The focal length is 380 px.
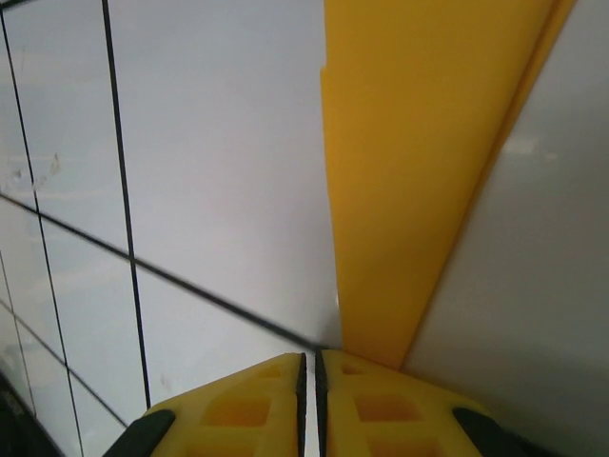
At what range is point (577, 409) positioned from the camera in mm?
62

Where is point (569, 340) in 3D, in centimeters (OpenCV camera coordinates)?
(4.3, 1.7, 6.0)

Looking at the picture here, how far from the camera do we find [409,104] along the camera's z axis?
0.215 ft

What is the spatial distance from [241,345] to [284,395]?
0.164 feet

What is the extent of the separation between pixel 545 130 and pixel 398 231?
0.029m

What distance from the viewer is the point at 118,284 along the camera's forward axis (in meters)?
0.161

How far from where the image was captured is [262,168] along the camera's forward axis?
94 millimetres

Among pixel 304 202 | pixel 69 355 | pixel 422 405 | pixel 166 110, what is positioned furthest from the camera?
pixel 69 355

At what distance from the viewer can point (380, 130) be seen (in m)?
0.070

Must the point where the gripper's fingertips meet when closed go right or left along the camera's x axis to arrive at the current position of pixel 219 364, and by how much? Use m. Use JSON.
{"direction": "left", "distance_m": 0.030}

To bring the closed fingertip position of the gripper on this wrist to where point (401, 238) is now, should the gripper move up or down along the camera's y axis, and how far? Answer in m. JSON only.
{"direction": "up", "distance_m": 0.033}

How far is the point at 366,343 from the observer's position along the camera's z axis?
84 mm

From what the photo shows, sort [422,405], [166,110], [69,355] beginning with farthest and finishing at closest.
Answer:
[69,355]
[166,110]
[422,405]

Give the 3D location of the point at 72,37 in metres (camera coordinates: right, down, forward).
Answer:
(-0.087, -0.073, 0.139)

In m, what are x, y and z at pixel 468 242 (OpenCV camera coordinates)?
(0.029, 0.002, 0.067)

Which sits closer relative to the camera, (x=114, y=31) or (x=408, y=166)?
(x=408, y=166)

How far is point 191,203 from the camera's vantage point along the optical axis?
0.116m

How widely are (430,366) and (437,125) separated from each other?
0.048 m

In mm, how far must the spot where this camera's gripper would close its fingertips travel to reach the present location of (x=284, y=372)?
18

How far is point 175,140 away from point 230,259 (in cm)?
4.0

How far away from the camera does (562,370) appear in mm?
62

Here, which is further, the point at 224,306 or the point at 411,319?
the point at 224,306

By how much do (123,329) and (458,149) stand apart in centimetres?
16.1

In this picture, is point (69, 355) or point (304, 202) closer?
point (304, 202)

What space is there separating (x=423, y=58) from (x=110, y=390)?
21.2 cm

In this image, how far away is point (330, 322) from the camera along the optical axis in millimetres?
91

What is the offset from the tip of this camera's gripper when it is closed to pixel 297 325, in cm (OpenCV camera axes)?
(-0.4, -1.0, 0.5)
